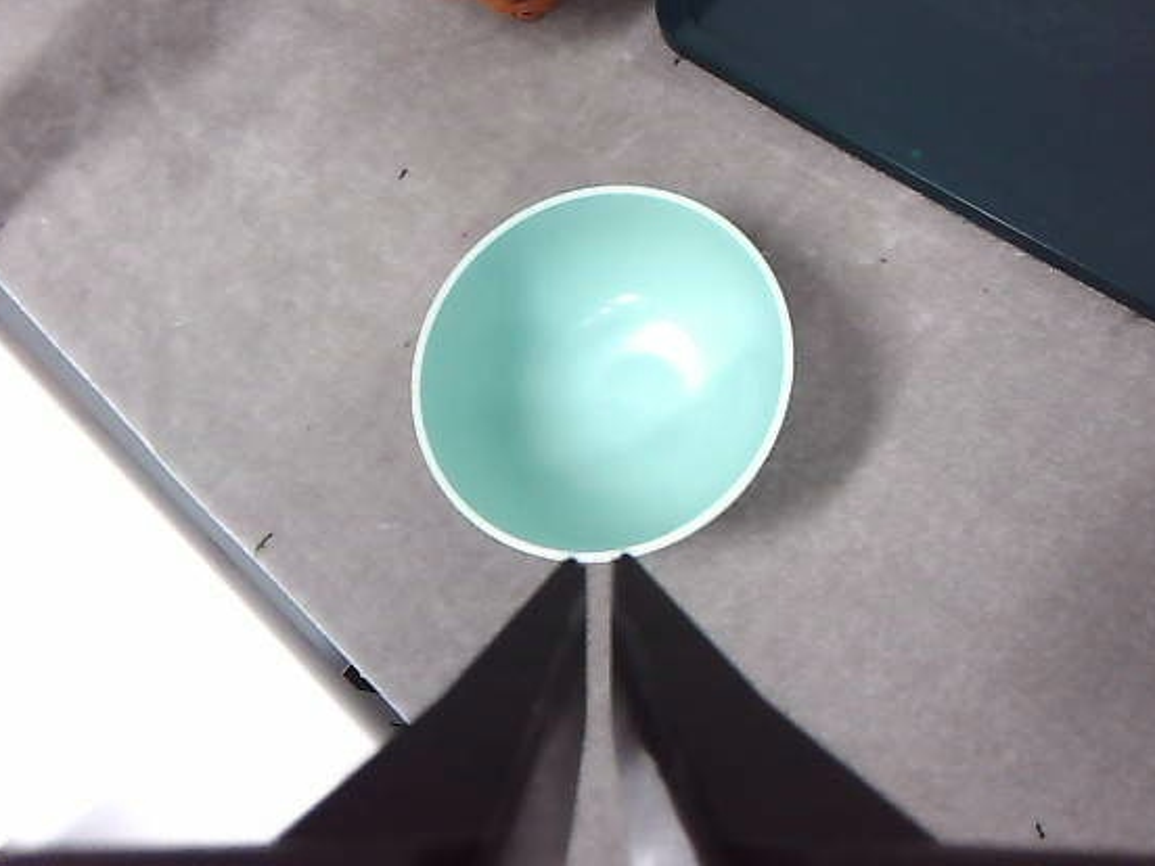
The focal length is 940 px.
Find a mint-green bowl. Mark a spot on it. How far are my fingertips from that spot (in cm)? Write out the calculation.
Where the fingertips would meet: pixel (601, 587), depth: about 12.3 cm
Mint-green bowl: pixel (603, 379), depth: about 34.2 cm
Ahead = object depth - fingertip depth = 34.2 - 12.3 = 21.9 cm
Right of the fingertips: about 0.2 cm
Down from the fingertips: about -2.3 cm
Distance = sqrt(ahead^2 + right^2 + down^2) = sqrt(21.9^2 + 0.2^2 + (-2.3)^2) = 22.0 cm
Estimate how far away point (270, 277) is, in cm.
39.7
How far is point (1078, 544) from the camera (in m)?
0.284
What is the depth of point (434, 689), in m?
0.323
